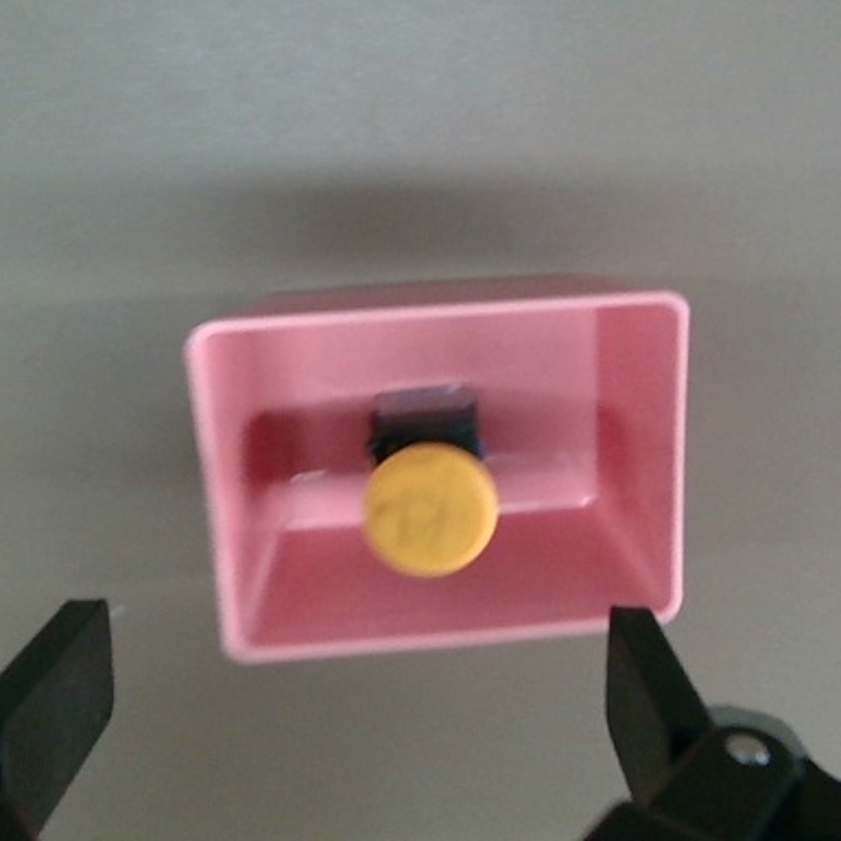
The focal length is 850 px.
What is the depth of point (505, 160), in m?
0.301
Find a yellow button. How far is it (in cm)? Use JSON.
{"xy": [429, 501], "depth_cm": 23.9}
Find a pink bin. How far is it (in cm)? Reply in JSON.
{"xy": [571, 361], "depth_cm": 31.9}
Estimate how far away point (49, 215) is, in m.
0.293
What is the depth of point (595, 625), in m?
0.275
